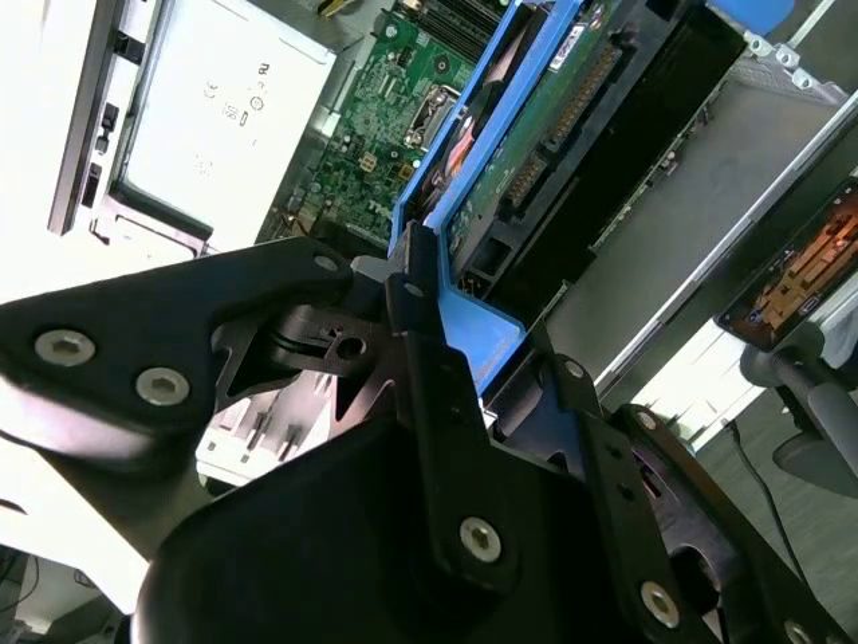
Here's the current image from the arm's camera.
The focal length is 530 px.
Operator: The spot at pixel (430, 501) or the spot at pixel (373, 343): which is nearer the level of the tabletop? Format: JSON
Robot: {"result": "spot at pixel (373, 343)"}
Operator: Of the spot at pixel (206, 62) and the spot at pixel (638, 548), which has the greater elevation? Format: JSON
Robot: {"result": "spot at pixel (638, 548)"}
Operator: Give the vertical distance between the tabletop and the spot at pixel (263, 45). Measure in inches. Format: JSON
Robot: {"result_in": 0.0}
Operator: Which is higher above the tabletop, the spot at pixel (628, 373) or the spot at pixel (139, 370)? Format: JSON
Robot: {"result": "spot at pixel (139, 370)"}
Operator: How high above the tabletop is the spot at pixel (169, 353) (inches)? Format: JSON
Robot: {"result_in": 9.1}
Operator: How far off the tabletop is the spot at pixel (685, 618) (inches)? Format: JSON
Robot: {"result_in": 10.2}
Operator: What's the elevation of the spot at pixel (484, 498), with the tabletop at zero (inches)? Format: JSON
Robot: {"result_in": 9.7}
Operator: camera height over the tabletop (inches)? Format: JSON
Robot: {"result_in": 11.6}
